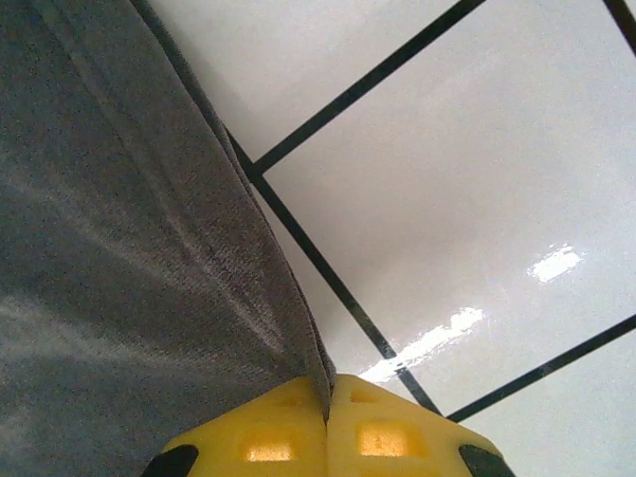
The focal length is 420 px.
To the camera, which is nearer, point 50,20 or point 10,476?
point 50,20

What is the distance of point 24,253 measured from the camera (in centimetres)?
12.5

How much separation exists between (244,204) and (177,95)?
3.4 cm

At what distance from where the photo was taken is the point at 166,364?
12.8cm

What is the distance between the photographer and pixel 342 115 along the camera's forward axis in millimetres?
116

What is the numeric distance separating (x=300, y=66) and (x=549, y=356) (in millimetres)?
113

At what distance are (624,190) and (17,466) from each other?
21.4cm

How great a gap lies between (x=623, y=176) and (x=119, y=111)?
0.137 m

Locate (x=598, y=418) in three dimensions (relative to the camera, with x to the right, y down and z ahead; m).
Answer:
(0.087, 0.056, 0.128)

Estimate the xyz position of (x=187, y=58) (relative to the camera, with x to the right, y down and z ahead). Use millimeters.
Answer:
(-37, -51, 118)

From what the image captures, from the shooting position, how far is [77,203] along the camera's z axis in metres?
0.121

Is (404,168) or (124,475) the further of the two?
(124,475)

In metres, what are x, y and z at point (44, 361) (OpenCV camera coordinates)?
(-0.089, 0.040, 0.134)

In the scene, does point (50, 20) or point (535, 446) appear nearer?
point (50, 20)

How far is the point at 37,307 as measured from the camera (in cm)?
12.9

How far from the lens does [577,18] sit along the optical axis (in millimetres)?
105

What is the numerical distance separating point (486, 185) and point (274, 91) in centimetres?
6.4

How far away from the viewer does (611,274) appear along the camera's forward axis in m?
0.118

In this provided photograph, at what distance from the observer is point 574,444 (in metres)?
0.131

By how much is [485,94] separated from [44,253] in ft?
0.441

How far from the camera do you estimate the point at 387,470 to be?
0.056 meters
